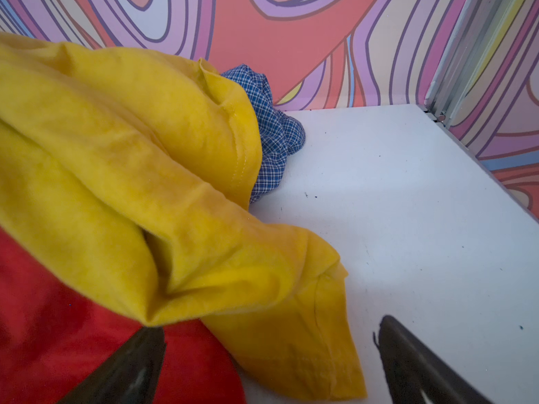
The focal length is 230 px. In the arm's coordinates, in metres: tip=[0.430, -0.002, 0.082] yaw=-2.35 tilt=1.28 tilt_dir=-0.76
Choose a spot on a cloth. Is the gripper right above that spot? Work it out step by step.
Cloth: pixel (281, 130)
Where the gripper would land: (270, 367)
Offset right in the picture: about 0.017 m
Offset up in the picture: about 0.195 m
Picture right, in the arm's axes = (cos(yaw), sin(yaw)) = (cos(-2.35), sin(-2.35)) = (-0.703, -0.711)
Picture up, in the arm's axes = (-sin(yaw), cos(yaw)) = (0.711, -0.703)
Move = offset right * picture right + offset up * picture up = 0.017 * (-0.703, -0.711) + 0.195 * (0.711, -0.703) = (0.127, -0.149) m
Target = tip + move = (0.430, -0.002) + (0.127, -0.149) = (0.557, -0.151) m
Length of the move = sqrt(0.127^2 + (-0.149)^2) = 0.196 m
Lined up (within 0.02 m)? 0.196 >= 0.02, so no
